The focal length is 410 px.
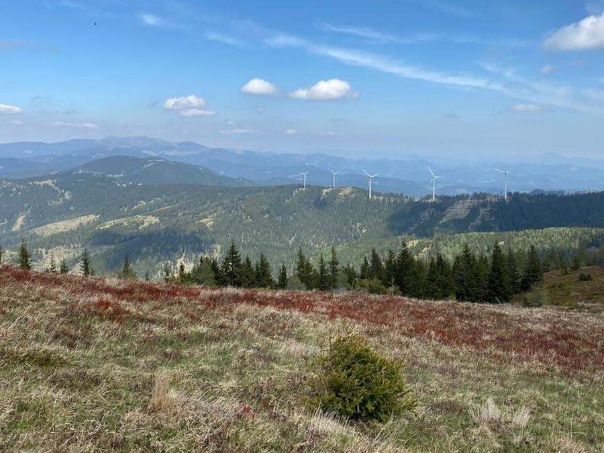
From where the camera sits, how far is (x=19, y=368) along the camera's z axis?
7878 millimetres

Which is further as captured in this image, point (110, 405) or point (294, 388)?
point (294, 388)

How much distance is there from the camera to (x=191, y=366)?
33.1ft

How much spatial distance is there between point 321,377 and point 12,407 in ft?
17.0

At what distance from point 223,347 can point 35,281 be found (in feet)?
32.5

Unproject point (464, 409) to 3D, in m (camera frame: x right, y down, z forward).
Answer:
(3.86, 4.34, 9.45)

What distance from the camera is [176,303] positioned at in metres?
18.0

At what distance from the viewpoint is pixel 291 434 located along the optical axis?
6.40m

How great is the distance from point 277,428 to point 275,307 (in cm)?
1398

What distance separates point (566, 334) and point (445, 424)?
19.0 m

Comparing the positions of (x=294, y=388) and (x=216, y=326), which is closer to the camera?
(x=294, y=388)

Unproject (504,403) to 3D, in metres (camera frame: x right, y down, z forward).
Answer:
(5.25, 4.58, 10.25)

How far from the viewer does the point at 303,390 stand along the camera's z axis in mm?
9392

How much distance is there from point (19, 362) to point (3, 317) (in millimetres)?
3962

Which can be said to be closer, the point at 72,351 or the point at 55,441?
the point at 55,441

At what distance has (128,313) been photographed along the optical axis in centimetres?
1427

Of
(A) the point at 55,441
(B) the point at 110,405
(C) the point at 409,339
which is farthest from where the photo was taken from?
(C) the point at 409,339

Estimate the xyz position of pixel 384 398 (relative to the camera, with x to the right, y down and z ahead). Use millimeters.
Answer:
(1669, 3464, 8191)

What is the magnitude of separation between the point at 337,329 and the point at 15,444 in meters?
13.3

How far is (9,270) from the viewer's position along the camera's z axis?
19.2 m

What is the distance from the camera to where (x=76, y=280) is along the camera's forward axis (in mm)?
20306

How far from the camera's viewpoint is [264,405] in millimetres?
7930

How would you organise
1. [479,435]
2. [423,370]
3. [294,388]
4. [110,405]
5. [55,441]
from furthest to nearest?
[423,370], [294,388], [479,435], [110,405], [55,441]
